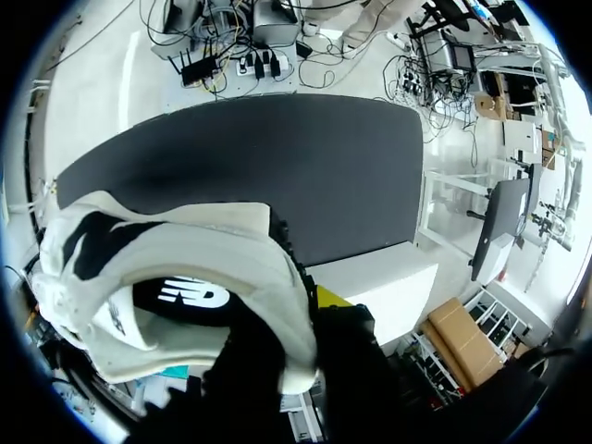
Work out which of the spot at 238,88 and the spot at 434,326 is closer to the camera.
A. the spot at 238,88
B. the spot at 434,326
A.
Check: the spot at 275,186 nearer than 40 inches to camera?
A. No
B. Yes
B.
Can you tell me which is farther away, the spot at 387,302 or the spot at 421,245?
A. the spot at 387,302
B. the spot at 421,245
B.
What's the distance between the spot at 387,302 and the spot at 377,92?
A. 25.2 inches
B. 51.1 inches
B.
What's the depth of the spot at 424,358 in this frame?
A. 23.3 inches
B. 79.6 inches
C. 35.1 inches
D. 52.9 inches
B.
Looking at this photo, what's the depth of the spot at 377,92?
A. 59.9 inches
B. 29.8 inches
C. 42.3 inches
C.
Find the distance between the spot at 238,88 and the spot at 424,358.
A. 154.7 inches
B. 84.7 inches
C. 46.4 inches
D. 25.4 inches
A.
